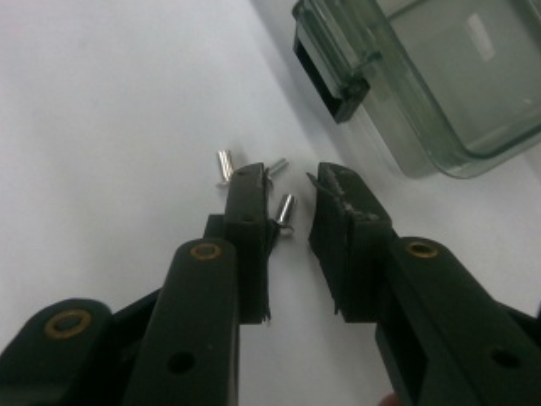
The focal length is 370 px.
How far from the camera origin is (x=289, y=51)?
0.377 ft

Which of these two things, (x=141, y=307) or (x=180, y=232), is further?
(x=180, y=232)

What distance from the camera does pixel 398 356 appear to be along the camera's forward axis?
66 millimetres

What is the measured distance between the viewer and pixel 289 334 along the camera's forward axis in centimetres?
11.1

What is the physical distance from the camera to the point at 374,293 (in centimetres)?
7.8

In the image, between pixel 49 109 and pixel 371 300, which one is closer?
pixel 371 300

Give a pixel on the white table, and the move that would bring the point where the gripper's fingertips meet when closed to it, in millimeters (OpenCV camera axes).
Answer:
(60, 109), offset (-77, -38, 8)

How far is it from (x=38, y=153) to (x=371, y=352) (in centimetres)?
12.4

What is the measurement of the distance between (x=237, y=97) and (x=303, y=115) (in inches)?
0.85

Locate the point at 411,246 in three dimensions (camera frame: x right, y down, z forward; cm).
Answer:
(2.8, 0.9, 7.3)

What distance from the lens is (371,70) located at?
8.0 cm

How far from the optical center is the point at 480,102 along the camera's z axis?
11.0cm

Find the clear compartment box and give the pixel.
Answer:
[448, 93]

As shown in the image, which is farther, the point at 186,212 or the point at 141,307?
the point at 186,212

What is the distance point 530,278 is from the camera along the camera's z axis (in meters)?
0.106

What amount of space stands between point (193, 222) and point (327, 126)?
0.051 meters

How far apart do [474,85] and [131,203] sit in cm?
11.2

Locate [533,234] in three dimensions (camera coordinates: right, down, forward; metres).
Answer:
(0.076, 0.009, 0.107)

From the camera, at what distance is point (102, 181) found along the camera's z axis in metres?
0.119
